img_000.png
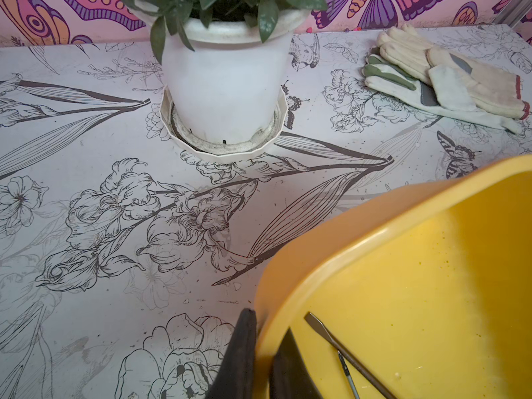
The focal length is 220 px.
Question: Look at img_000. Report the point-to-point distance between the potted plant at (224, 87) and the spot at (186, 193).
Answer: approx 11.6 cm

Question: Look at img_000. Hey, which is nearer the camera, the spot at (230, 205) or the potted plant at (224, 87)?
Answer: The nearer one is the potted plant at (224, 87).

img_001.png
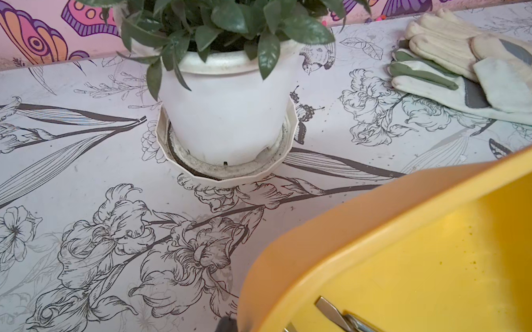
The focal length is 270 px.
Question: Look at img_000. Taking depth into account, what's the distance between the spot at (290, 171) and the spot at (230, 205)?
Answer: Roughly 8.5 cm.

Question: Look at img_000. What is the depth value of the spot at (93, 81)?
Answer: The depth is 31.3 cm.

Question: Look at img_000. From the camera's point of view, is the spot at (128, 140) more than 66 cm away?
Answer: Nope.

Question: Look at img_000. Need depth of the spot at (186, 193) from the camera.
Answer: About 25.3 cm.

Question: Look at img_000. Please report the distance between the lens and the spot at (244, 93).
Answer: About 21.8 cm.

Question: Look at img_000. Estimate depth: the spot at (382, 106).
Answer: I'd estimate 34.7 cm.

